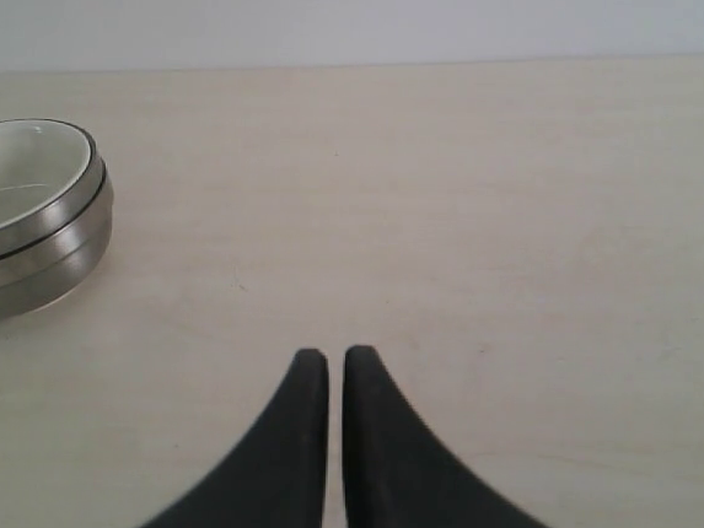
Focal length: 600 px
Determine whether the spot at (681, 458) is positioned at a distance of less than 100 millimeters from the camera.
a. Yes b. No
b
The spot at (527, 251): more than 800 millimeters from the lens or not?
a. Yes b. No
b
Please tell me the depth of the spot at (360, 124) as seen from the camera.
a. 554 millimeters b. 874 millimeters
a
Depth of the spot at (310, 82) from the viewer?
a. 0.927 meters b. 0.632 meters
b
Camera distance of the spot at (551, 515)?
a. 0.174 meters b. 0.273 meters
b
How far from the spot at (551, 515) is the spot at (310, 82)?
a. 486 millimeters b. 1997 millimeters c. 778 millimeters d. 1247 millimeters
a
